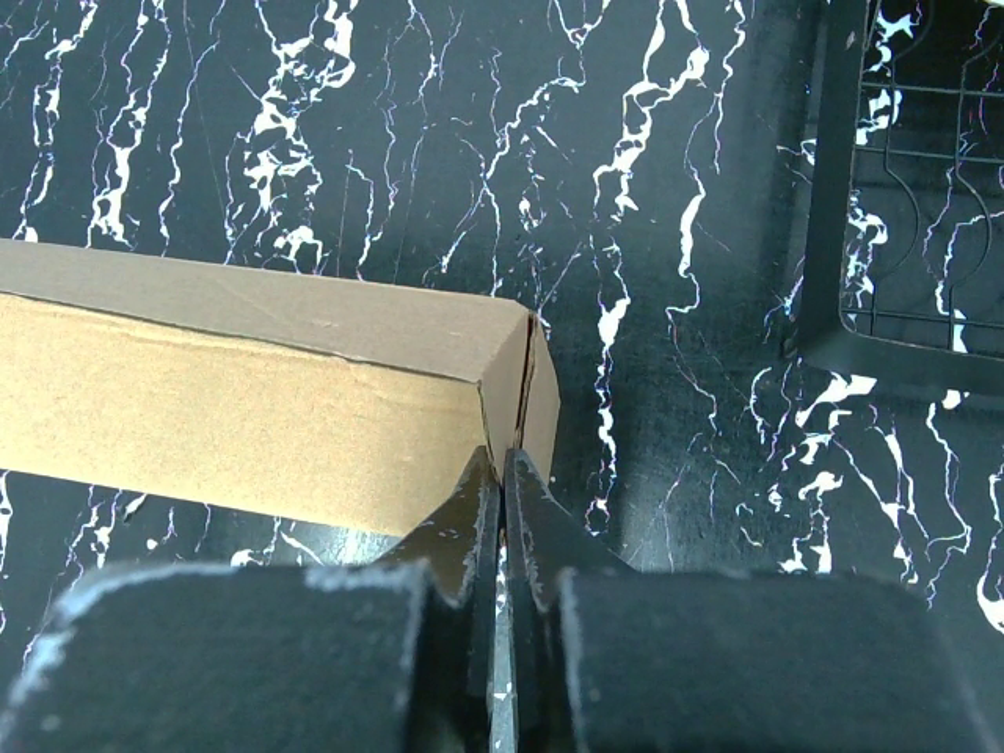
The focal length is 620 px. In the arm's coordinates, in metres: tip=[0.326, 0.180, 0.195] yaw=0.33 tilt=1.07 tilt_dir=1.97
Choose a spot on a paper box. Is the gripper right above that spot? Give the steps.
Paper box: at (273, 392)
Spot straight below the gripper: (552, 485)
Offset right in the image ≈ -0.053 m
Offset up in the image ≈ 0.016 m
Image right, in the arm's axes = (cos(yaw), sin(yaw)) = (cos(0.33), sin(0.33)) = (0.946, 0.324)
Image up, in the arm's axes = (-sin(yaw), cos(yaw)) = (-0.324, 0.946)
Move = offset right × image right + offset up × image up = -0.053 × (0.946, 0.324) + 0.016 × (-0.324, 0.946) = (-0.055, -0.002) m
Target = tip + move = (0.326, 0.180) + (-0.055, -0.002) = (0.271, 0.178) m
Length of the move = √((-0.055)² + (-0.002)²) = 0.055 m
Lined up (within 0.02 m)? 0.055 ≥ 0.02, so no
